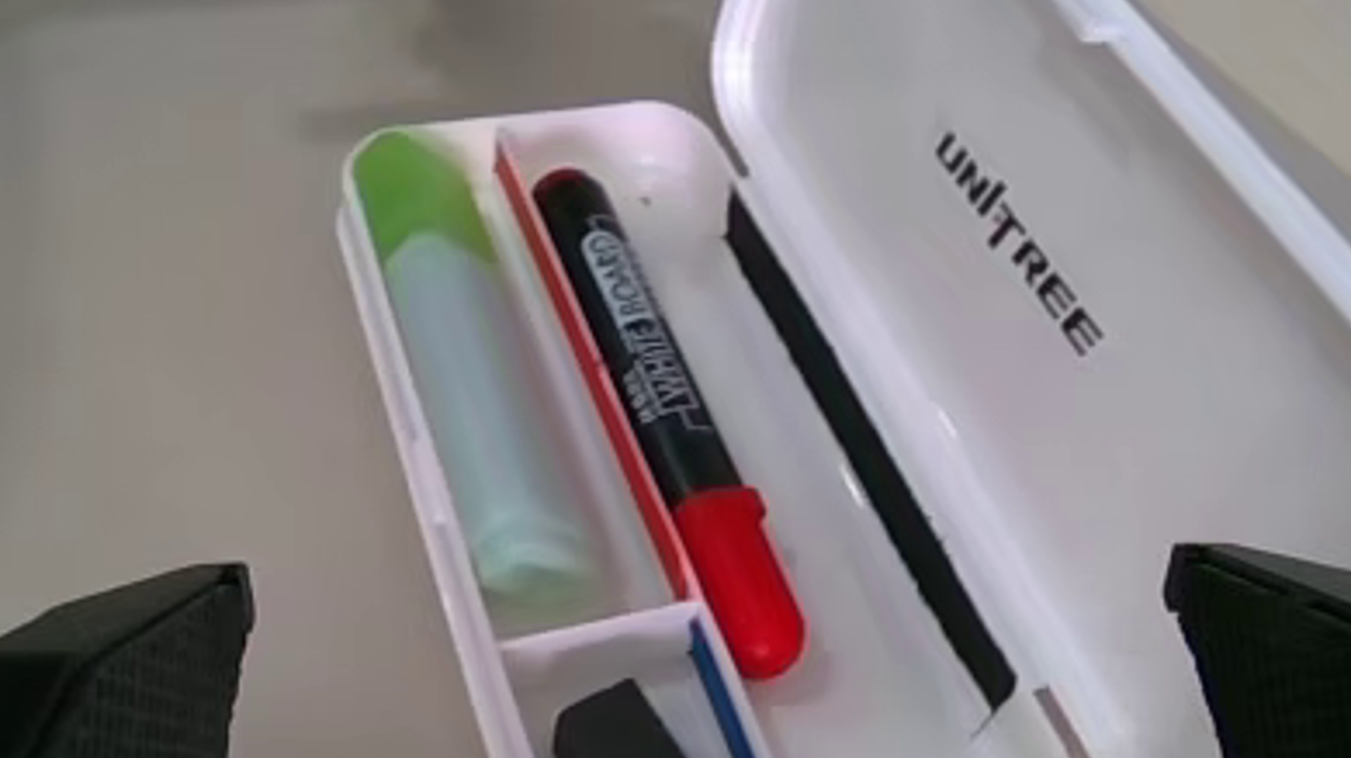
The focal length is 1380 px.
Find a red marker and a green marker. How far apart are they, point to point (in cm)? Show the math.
Red marker: at (718, 510), depth ~ 25.8 cm
Green marker: at (517, 517), depth ~ 26.3 cm
Difference in the image plane ~ 3.8 cm
Depth difference = 26.3 - 25.8 = 0.5 cm
Distance = sqrt(difference in the image plane**2 + depth difference**2) = sqrt(3.8**2 + 0.5**2) = 3.8 cm
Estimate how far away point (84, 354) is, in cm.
28.8
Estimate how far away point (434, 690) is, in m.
0.250
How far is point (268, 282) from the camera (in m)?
0.307
